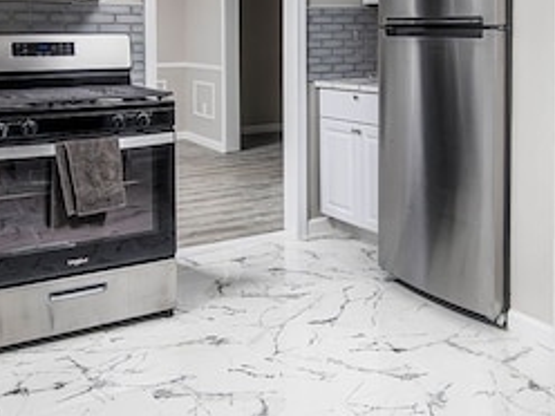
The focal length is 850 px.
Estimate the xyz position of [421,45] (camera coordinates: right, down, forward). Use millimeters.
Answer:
(610, -687, 3536)

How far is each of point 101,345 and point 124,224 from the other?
1.55 ft

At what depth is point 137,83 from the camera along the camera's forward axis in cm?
415

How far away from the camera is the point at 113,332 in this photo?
351 cm

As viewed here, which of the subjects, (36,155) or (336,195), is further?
(336,195)

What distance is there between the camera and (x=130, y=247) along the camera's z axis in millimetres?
3504

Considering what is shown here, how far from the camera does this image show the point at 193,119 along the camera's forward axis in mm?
9256

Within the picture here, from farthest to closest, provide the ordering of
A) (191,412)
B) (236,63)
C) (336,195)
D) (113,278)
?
(236,63), (336,195), (113,278), (191,412)

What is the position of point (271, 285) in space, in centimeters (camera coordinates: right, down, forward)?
(-2, 36, 409)

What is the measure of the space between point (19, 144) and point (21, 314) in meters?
0.64

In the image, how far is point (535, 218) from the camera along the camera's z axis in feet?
10.6

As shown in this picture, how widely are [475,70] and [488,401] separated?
4.18ft

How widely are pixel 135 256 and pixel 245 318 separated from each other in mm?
527

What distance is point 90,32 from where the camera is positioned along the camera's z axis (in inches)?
158

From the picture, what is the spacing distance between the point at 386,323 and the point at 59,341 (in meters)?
1.30

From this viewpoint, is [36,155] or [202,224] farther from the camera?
[202,224]

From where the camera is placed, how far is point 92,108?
334cm

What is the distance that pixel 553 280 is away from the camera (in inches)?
118

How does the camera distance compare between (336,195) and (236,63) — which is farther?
(236,63)

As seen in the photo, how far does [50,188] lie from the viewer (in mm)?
3292

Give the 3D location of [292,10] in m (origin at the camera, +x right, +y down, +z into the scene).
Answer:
(0.08, -1.12, 4.78)

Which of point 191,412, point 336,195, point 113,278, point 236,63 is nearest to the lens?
point 191,412

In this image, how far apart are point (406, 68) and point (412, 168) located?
1.45ft
